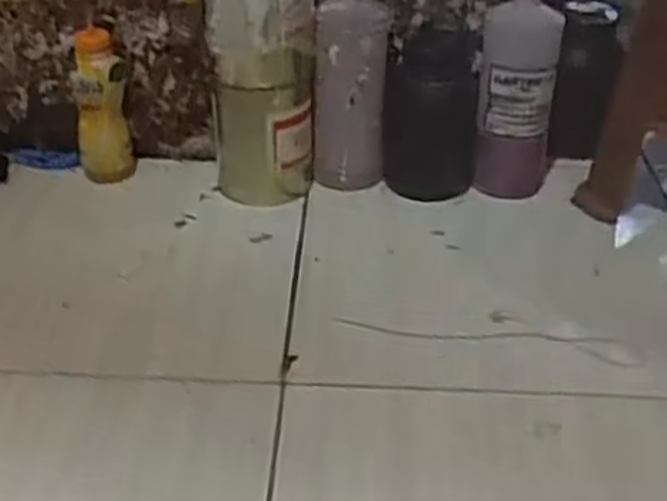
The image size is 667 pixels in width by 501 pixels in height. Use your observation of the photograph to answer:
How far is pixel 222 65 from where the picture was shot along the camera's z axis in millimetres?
957

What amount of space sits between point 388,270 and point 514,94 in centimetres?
22.9

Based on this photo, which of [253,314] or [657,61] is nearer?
[253,314]

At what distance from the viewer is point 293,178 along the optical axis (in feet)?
3.366

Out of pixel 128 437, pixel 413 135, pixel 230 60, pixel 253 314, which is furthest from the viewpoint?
pixel 413 135

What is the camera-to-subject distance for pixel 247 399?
0.776 meters

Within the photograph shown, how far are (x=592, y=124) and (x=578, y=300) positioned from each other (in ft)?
0.895

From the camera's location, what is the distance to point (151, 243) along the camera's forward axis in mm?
937

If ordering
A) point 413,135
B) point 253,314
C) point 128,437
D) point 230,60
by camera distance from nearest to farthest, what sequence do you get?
point 128,437, point 253,314, point 230,60, point 413,135

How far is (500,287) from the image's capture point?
904 millimetres

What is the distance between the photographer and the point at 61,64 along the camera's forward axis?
3.437ft

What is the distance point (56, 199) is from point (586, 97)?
60.6 cm

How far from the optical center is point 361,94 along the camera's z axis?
99.6 centimetres

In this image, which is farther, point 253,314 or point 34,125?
point 34,125

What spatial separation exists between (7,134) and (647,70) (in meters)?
0.733

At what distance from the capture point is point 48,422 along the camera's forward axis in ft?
2.418

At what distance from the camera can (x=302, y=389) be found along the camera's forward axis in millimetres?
788

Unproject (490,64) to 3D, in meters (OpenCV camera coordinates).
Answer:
(0.162, -0.192, 0.964)

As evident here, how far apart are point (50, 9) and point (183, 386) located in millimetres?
481

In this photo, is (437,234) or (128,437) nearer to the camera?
(128,437)

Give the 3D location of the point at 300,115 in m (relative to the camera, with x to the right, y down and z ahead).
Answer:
(-0.036, -0.143, 0.984)

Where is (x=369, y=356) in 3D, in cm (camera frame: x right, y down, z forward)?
(3.1, 9.2, 82.1)

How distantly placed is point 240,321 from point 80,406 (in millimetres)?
163
